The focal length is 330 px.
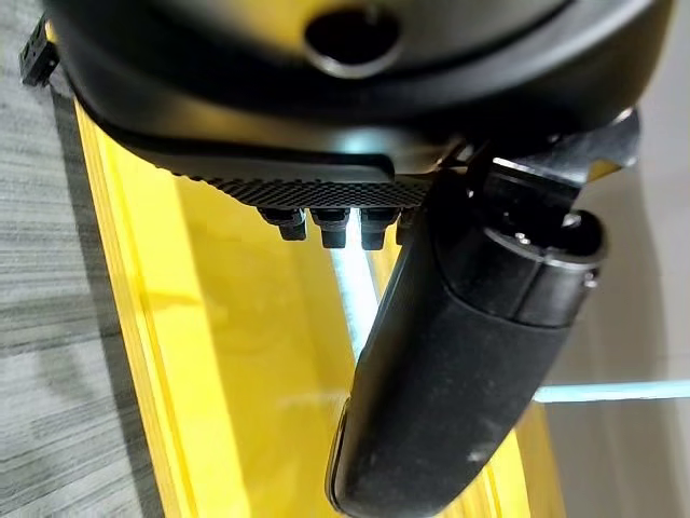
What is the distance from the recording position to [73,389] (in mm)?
466

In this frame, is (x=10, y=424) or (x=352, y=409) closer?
(x=352, y=409)

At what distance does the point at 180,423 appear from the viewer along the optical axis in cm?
40.0

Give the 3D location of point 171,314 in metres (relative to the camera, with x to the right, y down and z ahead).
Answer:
(-0.242, 0.052, 0.414)

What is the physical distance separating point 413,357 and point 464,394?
1.3 cm

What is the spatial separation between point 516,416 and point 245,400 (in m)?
0.482

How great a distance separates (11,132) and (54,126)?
58mm

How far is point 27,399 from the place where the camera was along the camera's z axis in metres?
0.424

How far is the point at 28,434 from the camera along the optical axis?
41.8 centimetres

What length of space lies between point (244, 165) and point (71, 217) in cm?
61.8

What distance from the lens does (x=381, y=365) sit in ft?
0.240

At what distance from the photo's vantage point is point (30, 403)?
42.6 centimetres

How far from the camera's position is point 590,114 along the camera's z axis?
0.048 meters

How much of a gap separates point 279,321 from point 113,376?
263mm

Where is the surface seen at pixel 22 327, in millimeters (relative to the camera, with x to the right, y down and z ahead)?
(-458, 72, 431)

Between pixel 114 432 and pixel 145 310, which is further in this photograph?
pixel 114 432

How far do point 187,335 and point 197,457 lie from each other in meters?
0.152

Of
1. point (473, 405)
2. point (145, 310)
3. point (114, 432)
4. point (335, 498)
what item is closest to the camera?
point (473, 405)

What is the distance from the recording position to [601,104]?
0.155 feet

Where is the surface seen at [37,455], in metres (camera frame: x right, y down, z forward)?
(-0.432, 0.241, 0.422)

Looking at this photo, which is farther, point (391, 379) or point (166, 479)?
point (166, 479)

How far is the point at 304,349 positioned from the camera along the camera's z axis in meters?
0.588

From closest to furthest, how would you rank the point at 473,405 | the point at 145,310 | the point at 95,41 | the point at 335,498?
the point at 95,41, the point at 473,405, the point at 335,498, the point at 145,310
